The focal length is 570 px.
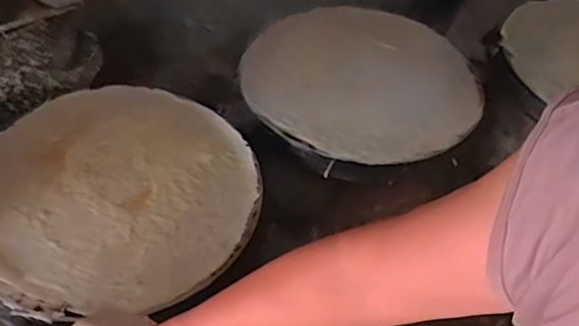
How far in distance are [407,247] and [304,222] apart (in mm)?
628

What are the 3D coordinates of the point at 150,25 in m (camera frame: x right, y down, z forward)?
(-0.361, -0.355, 1.492)

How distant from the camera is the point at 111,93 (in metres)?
0.864

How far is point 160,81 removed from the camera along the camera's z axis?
156.9 cm

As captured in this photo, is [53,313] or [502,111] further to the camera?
[502,111]

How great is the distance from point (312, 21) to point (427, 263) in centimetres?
70.6

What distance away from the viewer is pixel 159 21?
1.502 m

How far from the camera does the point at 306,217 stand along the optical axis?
1006 mm

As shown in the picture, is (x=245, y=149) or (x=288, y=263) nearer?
(x=288, y=263)

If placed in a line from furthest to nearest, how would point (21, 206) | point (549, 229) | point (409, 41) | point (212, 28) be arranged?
point (212, 28), point (409, 41), point (21, 206), point (549, 229)

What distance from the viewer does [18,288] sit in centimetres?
63.5

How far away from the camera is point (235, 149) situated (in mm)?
818

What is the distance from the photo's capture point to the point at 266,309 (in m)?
0.469

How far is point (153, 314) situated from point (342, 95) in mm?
465

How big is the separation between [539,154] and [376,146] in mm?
556

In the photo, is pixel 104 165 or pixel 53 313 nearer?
pixel 53 313

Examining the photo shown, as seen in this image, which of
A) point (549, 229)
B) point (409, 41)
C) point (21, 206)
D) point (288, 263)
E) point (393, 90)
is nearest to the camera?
point (549, 229)

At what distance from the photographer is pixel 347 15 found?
1045 millimetres

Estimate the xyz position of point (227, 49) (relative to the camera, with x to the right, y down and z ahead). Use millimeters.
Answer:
(-176, -319, 1633)

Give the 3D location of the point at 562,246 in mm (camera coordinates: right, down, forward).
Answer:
(128, 39, 274)

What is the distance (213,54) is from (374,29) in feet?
2.334

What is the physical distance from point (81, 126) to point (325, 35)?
0.432 metres

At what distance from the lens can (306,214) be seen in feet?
3.283
